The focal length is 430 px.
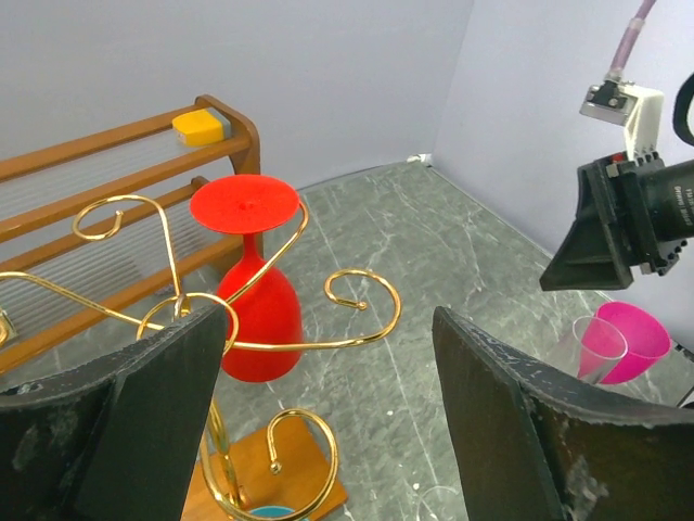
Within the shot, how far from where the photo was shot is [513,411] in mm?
81

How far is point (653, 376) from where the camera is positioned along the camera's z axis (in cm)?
65.4

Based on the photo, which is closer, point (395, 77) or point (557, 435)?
point (557, 435)

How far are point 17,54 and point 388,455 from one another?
0.669 metres

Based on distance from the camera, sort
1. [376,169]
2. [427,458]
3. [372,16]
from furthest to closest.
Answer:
[376,169]
[372,16]
[427,458]

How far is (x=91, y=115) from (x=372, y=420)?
1.901ft

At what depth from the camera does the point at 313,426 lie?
1.781ft

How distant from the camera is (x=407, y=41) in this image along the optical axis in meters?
0.828

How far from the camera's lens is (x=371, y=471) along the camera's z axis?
0.508m

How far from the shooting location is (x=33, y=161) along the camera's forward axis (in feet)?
1.298

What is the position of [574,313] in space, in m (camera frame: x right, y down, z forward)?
(0.397, 0.086, 0.734)

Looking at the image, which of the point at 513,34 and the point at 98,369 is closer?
the point at 98,369

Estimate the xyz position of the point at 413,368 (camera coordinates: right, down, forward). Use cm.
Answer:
(9.9, 15.3, 61.9)

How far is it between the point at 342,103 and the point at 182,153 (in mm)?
485

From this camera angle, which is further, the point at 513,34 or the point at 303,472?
the point at 513,34

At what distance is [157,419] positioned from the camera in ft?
0.316

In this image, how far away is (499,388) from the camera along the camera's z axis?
89 millimetres

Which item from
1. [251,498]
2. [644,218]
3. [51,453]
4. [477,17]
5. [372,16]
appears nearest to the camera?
[51,453]

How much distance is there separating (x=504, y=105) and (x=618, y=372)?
0.588 meters

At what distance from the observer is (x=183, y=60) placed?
62.6cm

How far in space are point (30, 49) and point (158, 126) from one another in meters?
0.222

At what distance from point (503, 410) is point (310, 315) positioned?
59.2 cm

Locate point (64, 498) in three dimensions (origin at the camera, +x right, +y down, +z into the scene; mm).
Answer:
(-46, 38, 69)
